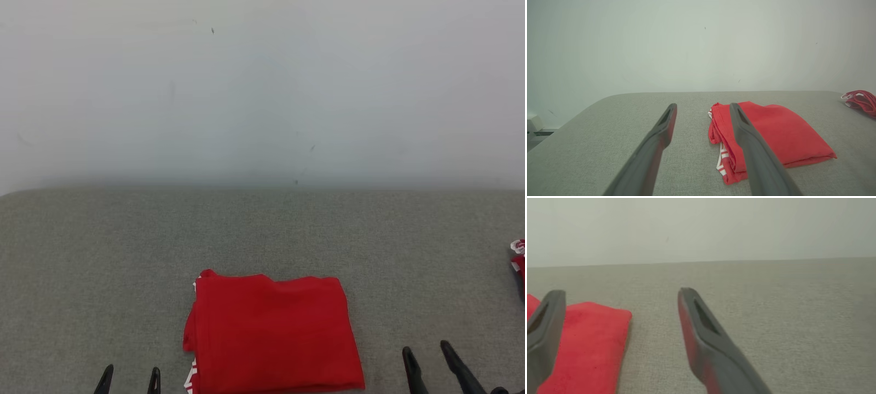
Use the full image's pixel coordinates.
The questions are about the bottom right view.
farther-by point (563, 264) vs the folded garment at (591, 373): 46.0 centimeters
point (655, 337) z distance from camera: 30.4 centimeters
point (855, 246) depth value: 63.6 centimeters
estimated depth of point (531, 224): 64.4 centimeters
point (560, 250) distance to camera: 67.2 centimeters
point (853, 316)-point (617, 286) closer to camera: point (853, 316)
